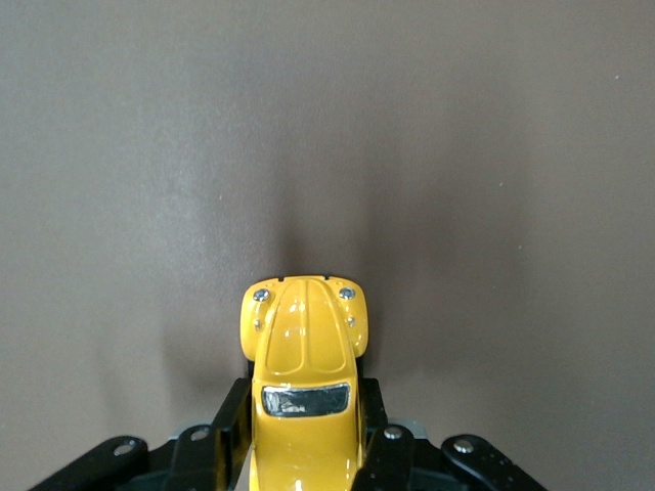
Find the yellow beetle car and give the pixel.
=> (305, 393)
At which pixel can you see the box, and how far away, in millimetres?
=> I can't spot any box.
